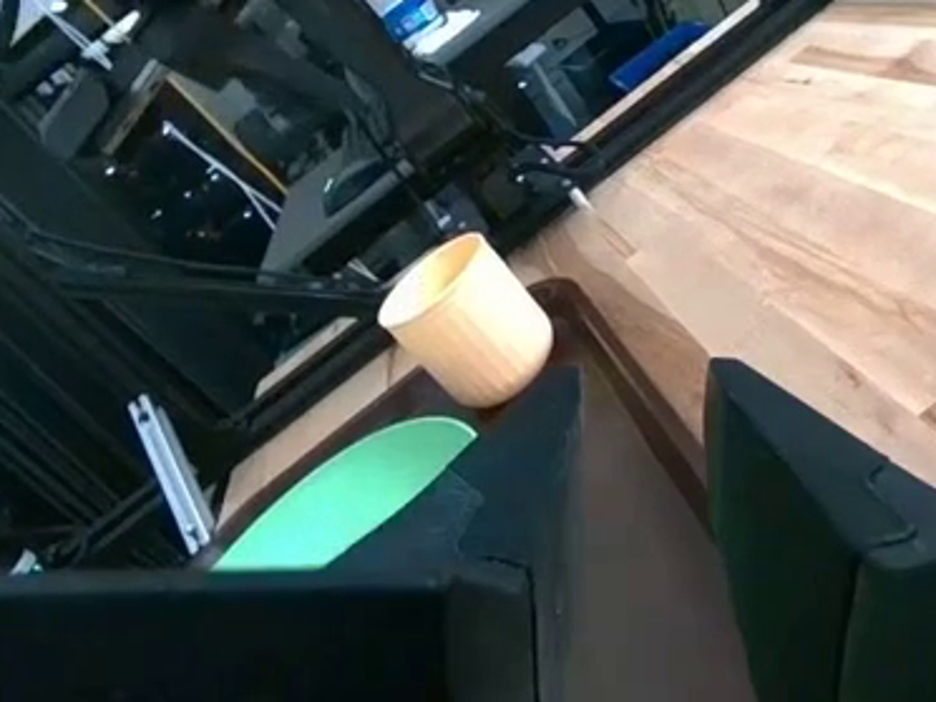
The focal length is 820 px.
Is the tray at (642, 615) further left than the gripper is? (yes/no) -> No.
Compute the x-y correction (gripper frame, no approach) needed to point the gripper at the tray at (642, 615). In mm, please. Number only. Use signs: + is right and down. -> (23, 200)
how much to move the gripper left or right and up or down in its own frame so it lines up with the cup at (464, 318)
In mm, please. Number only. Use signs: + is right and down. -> (-70, 160)
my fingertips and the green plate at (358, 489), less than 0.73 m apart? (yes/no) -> Yes.
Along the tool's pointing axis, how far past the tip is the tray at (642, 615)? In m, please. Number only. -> 0.16
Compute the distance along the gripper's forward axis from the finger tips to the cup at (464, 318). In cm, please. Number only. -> 36
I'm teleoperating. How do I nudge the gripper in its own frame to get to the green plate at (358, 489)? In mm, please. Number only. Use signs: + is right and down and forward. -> (-139, 267, 334)
